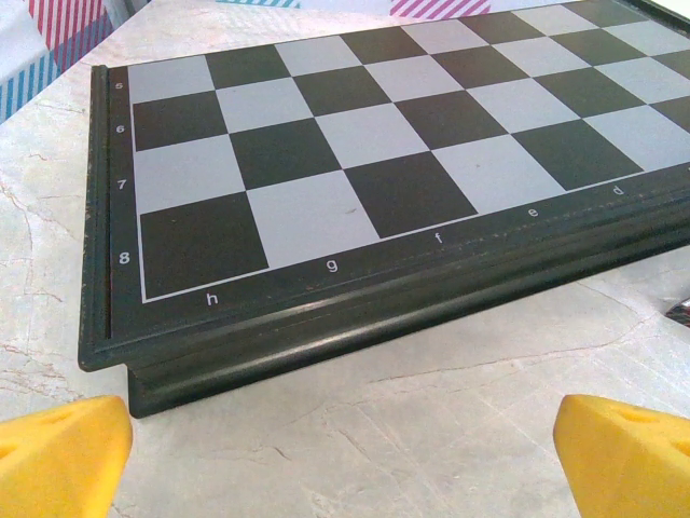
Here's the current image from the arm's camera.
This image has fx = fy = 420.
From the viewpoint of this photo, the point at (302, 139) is 185 mm away.
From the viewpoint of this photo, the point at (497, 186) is 166 mm away.
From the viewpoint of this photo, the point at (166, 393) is 149 mm away.
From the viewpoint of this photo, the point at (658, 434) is 71 mm away.
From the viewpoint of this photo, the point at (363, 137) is 186 mm away.
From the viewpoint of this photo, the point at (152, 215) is 155 mm away.
